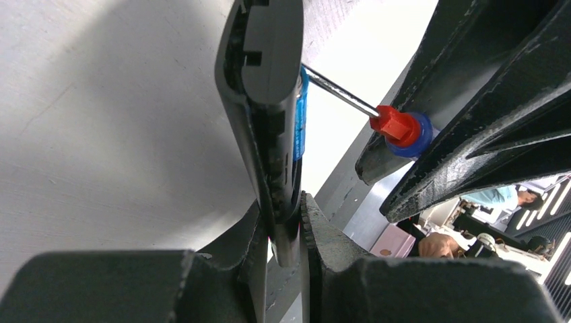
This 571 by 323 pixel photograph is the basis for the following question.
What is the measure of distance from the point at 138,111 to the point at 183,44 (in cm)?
2.3

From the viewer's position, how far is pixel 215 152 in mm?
115

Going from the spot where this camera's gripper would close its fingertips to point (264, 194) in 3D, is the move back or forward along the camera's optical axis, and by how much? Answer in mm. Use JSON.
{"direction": "back", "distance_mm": 64}

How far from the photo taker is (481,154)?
3.70 inches

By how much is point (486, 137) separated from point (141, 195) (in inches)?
4.35

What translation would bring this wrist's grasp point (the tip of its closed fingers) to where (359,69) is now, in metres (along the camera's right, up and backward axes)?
(0.041, 0.072, -0.015)

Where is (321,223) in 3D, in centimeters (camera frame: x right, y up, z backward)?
(1.1, -2.0, -10.1)

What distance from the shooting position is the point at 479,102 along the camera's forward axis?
0.085m

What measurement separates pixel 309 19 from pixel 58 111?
0.091 m

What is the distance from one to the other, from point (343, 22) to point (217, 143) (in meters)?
0.080

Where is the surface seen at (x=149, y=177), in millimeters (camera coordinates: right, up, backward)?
(-47, -4, -98)

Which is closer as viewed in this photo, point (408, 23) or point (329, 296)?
point (329, 296)

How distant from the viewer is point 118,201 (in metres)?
0.093

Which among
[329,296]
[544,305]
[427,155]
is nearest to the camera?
[544,305]

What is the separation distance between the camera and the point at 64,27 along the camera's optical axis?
0.062 m

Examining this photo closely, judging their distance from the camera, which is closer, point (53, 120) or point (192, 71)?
point (53, 120)

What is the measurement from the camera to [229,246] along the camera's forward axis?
0.080 m

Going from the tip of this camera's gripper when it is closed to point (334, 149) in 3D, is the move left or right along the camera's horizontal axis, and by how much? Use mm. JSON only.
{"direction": "right", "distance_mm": 33}

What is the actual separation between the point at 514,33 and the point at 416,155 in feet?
0.149

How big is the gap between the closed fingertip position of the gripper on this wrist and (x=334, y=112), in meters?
0.063

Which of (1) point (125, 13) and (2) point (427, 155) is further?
(2) point (427, 155)

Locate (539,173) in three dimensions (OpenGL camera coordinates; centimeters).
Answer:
(9.0, -0.3, -10.3)

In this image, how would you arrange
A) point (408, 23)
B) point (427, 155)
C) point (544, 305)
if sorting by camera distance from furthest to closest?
point (408, 23), point (427, 155), point (544, 305)

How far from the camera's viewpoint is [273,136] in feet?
0.199

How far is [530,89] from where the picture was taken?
74 mm

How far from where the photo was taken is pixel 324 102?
16.0 cm
